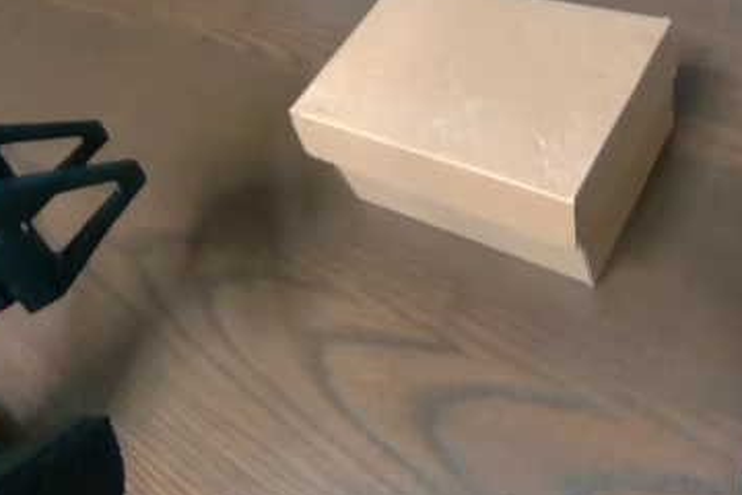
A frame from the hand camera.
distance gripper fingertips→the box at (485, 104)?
The gap is 0.304 m.

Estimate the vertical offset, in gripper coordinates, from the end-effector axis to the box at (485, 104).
You'd move 0.029 m down.

